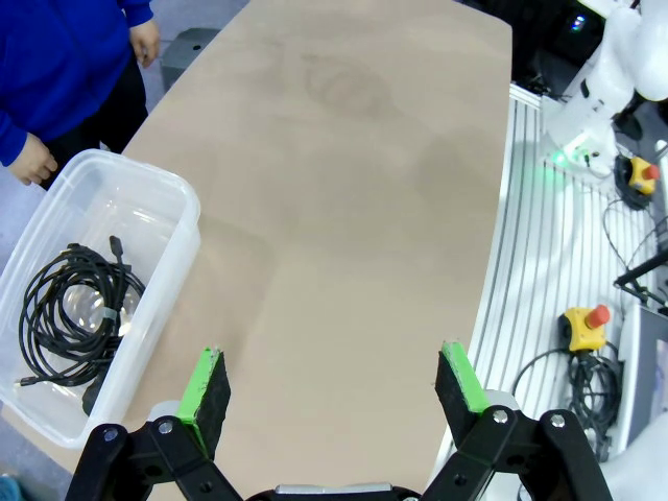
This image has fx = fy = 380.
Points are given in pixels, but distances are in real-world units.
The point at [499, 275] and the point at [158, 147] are 65 centimetres apart.
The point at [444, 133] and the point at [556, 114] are 44 centimetres apart.
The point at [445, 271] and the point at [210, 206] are 34 centimetres apart.
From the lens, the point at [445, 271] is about 51 centimetres away.
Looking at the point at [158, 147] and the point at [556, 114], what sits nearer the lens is the point at [158, 147].
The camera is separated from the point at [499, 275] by 68 centimetres.
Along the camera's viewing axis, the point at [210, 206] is 52 centimetres out.
